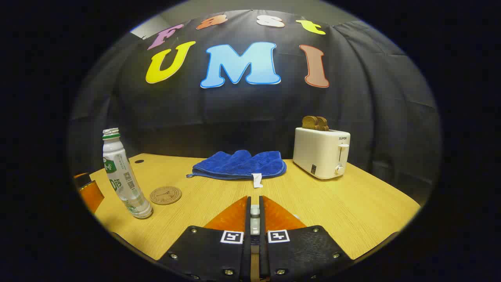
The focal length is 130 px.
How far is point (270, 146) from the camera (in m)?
0.582
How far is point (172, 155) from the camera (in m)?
0.584
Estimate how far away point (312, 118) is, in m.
0.408
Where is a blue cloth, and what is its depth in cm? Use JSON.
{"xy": [225, 167], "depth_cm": 39.0}
